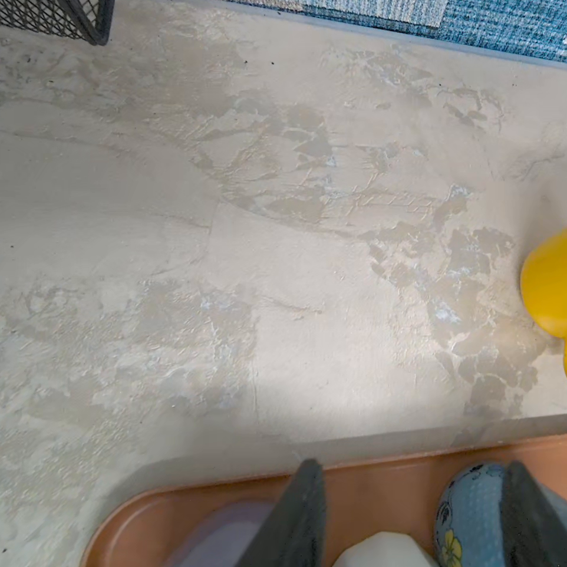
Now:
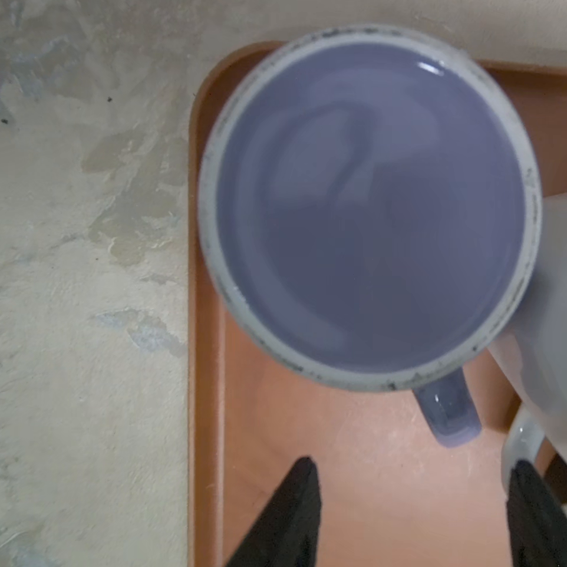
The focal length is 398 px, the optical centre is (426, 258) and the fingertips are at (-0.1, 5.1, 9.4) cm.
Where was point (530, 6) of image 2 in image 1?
[335, 413]
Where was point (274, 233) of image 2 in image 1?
out of view
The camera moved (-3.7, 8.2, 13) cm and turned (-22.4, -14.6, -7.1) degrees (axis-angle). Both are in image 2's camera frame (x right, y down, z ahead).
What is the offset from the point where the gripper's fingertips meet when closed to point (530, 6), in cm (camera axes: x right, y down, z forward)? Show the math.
Match in image 1: (335, 413)
Lens distortion: small, but non-square pixels can throw off triangulation
Depth by eye: about 16.6 cm
Right of the camera: about 4.4 cm
Down from the camera: about -9.9 cm
Offset = (right, down, depth) - fingertips = (4.4, -9.9, 16.6) - (-0.1, 5.1, 9.4) = (4.5, -15.0, 7.2) cm
Between the fingers? no
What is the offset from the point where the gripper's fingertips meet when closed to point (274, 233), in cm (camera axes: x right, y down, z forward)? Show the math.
Match in image 1: out of view, so can't triangulate
Depth by eye: about 8.6 cm
Right of the camera = (x - centre x) * depth / focal length = (274 - 426) * 8.6 / 398 = -3.3 cm
Down from the camera = (y - centre y) * depth / focal length = (233 - 258) * 8.6 / 398 = -0.5 cm
Offset = (right, down, depth) - fingertips = (-3.3, -0.5, 8.6) - (-0.1, 5.1, 9.4) = (-3.2, -5.6, -0.8) cm
Between the fingers? no
